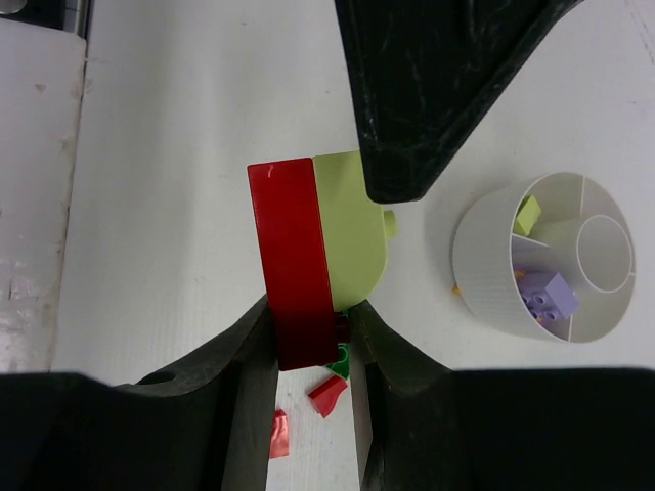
**Question:** From the camera's view, would pushing the pale yellow-green brick at column 353, row 230 on its right side make it slide toward the light purple brick at column 548, row 297?
a) no
b) yes
**Answer:** a)

**Question:** When the pale yellow-green brick at column 353, row 230 is pulled away from the light purple brick at column 548, row 297, which side of the pale yellow-green brick at column 353, row 230 goes first, right or left?
a) right
b) left
**Answer:** b)

